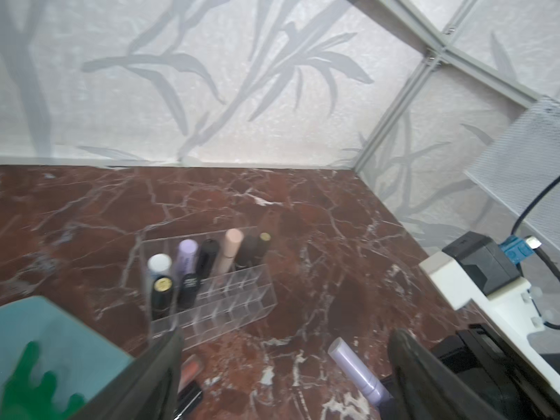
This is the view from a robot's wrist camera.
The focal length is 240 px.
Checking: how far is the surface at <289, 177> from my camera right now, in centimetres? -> around 60.5 centimetres
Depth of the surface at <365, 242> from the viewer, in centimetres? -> around 56.0 centimetres
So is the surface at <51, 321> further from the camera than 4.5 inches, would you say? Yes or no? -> yes
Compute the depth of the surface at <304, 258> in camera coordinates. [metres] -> around 0.444 metres
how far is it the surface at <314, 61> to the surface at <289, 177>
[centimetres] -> around 24.8 centimetres
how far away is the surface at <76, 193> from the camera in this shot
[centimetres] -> around 33.9 centimetres
